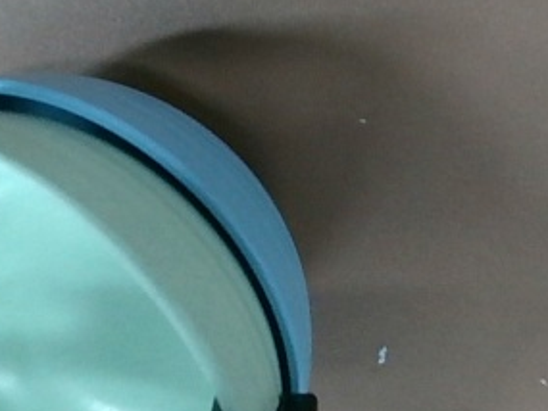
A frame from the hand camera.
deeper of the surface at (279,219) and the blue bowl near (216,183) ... the surface at (279,219)
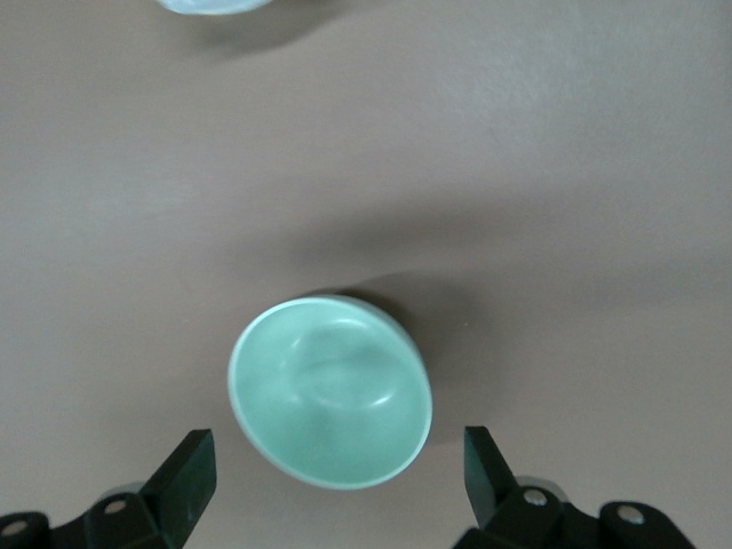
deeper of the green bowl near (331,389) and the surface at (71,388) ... the surface at (71,388)
